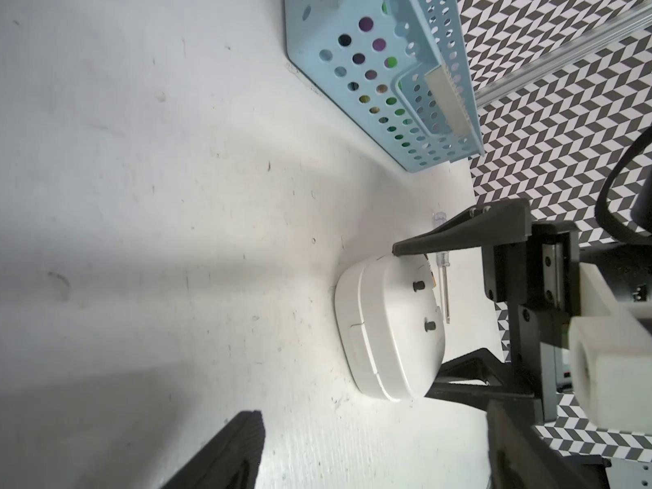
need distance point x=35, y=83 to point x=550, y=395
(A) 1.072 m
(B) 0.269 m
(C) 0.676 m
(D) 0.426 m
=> (B)
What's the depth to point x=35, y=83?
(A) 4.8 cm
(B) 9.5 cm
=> (B)
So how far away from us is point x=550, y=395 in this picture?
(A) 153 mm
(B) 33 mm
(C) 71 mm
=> (A)
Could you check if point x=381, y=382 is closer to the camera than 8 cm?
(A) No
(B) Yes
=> (A)
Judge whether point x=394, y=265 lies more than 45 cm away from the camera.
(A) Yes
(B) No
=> (B)
